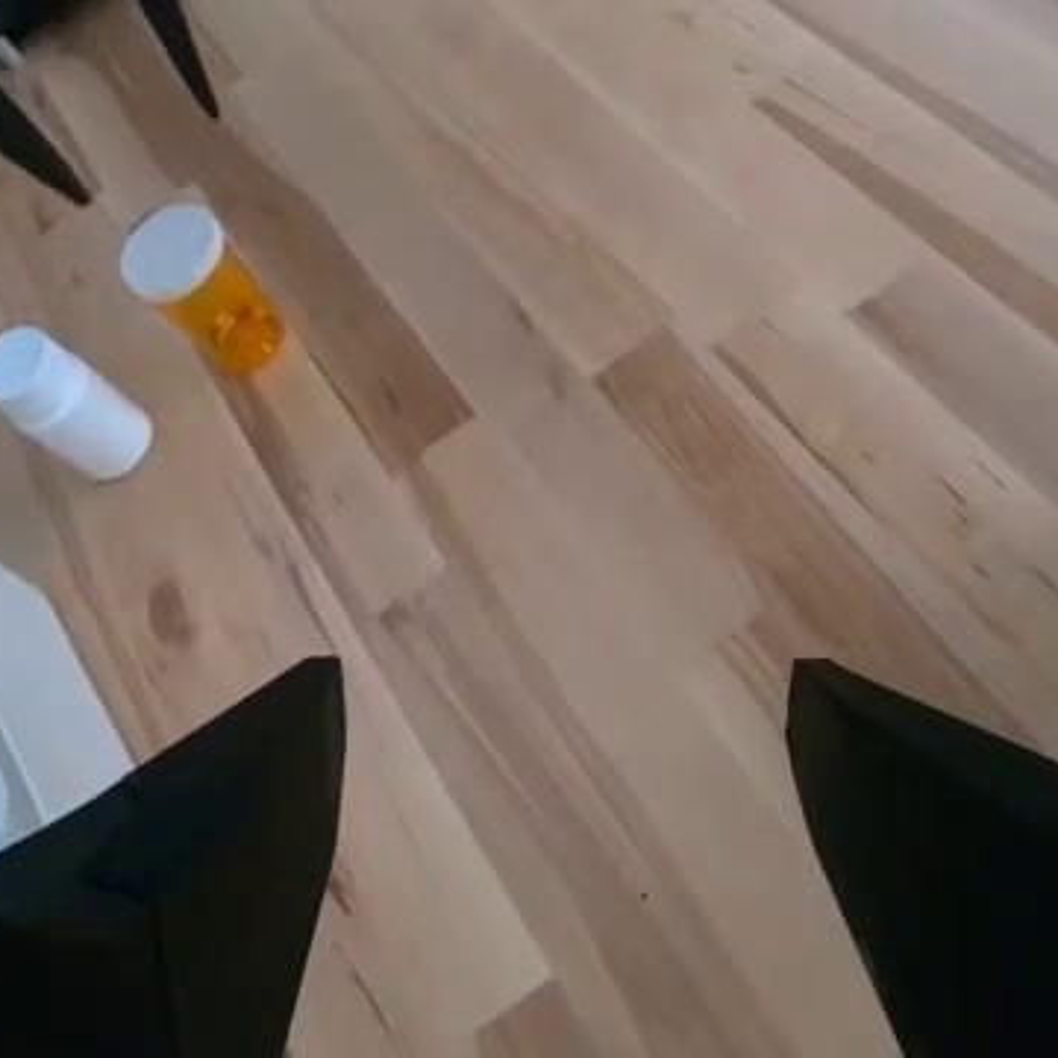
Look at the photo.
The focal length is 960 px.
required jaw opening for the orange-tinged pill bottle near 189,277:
4 centimetres
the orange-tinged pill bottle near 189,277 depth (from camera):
38 centimetres
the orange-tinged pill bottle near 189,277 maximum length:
8 centimetres
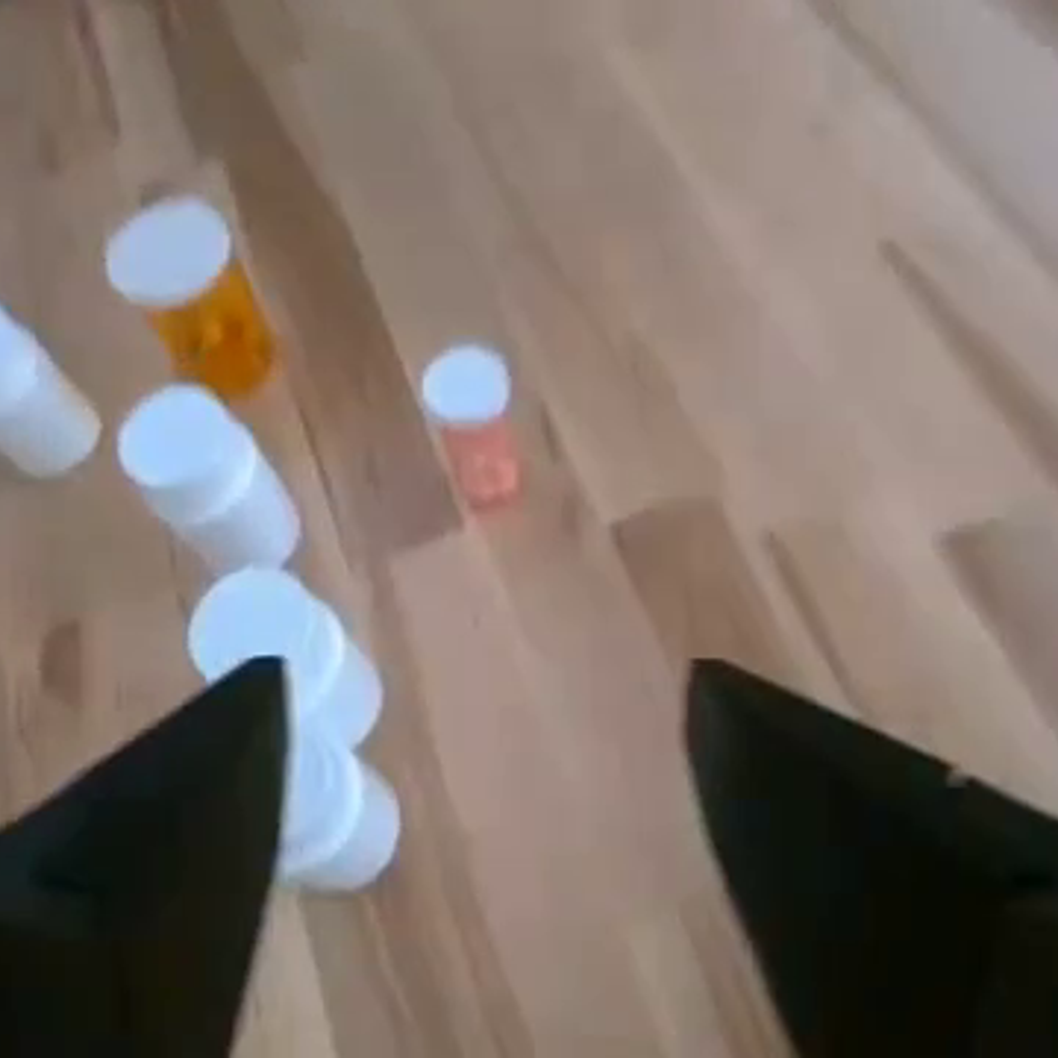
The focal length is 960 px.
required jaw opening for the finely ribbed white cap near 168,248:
4 centimetres
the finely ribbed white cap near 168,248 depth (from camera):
33 centimetres
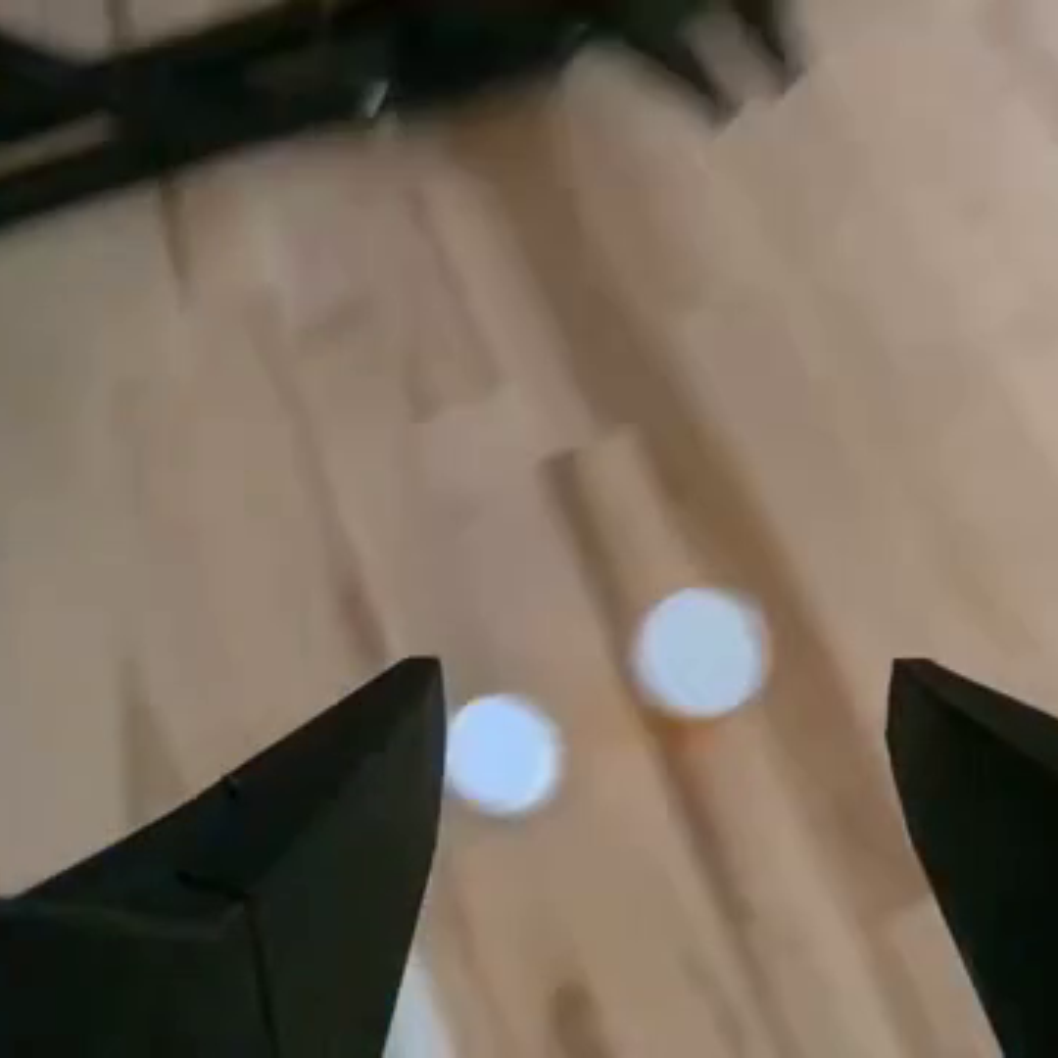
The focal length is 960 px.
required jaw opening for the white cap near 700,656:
5 centimetres
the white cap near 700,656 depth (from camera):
34 centimetres
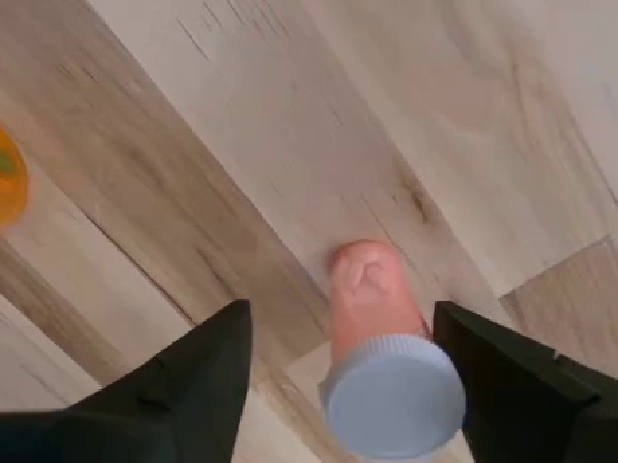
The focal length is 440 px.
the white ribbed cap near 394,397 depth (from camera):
8 centimetres
